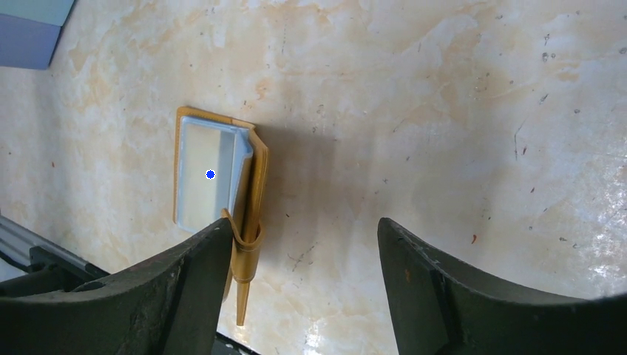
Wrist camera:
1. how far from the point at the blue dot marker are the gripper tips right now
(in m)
0.127
